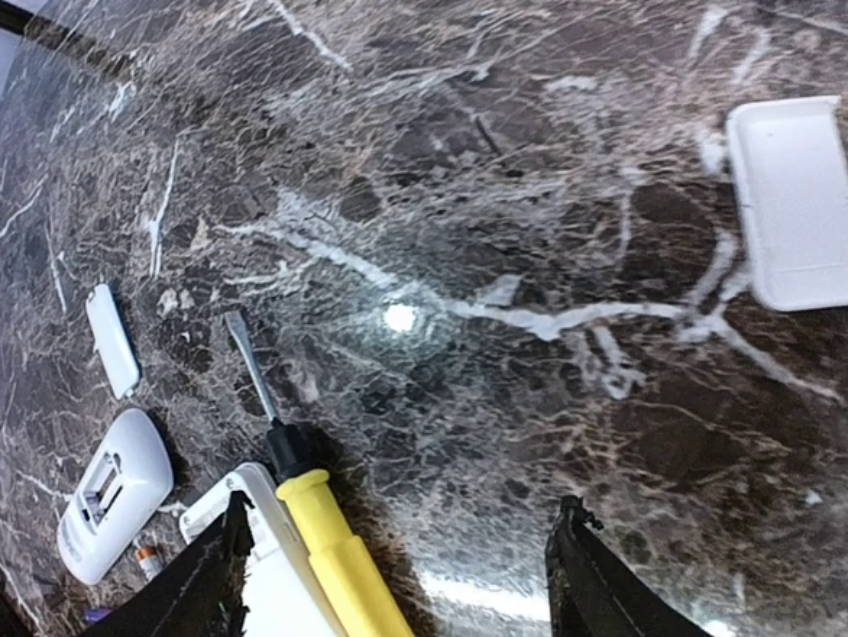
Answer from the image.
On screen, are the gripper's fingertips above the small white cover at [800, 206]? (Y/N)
N.

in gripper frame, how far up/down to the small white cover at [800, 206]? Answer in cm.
6.5 centimetres up.

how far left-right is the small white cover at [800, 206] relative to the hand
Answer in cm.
10.5 centimetres to the right.

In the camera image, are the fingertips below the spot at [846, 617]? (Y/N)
N.

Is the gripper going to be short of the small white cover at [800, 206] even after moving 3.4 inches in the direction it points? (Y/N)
N.

